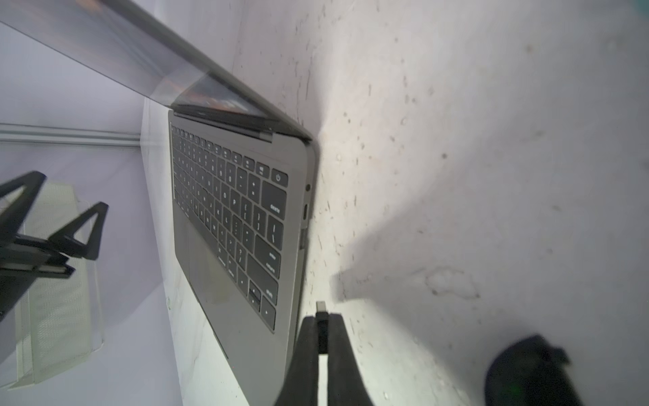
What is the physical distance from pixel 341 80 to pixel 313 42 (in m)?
0.028

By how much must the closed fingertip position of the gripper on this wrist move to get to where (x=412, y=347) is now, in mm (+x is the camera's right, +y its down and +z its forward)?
(36, 6, -4)

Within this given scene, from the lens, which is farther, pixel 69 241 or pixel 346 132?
pixel 69 241

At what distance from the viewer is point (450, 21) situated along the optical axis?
0.071 meters

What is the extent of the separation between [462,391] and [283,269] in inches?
3.82

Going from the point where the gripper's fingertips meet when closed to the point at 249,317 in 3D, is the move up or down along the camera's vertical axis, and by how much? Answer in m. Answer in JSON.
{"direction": "down", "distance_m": 0.037}

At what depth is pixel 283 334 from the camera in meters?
0.145

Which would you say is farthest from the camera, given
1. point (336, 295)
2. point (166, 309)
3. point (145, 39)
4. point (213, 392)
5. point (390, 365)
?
point (166, 309)

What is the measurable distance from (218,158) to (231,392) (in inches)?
9.83

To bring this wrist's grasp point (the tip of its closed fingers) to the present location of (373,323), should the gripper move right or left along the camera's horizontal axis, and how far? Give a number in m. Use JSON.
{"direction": "right", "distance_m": 0.024}

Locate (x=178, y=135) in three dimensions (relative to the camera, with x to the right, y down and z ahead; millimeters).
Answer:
(-177, -73, 285)

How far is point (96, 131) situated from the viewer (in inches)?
23.80

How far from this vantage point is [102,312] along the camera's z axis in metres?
0.525

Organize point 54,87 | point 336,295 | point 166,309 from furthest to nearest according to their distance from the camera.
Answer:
point 166,309, point 54,87, point 336,295

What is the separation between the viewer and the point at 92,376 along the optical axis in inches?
19.38

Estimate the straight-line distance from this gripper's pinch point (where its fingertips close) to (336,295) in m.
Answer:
0.027

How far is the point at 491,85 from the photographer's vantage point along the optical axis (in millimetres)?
65

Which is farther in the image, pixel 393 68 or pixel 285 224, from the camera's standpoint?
pixel 285 224

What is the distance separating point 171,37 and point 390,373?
141 millimetres

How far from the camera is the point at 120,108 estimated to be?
21.99 inches

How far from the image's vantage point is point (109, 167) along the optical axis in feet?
2.051

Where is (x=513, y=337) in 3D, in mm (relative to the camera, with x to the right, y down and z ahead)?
(57, 38, 67)

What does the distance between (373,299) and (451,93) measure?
0.082 m

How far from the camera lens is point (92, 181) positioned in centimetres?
59.3

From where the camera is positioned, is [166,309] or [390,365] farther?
[166,309]

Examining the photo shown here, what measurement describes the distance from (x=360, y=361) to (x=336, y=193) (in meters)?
0.079

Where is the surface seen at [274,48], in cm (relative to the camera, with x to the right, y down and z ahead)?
(-2.8, -8.4, 13.8)
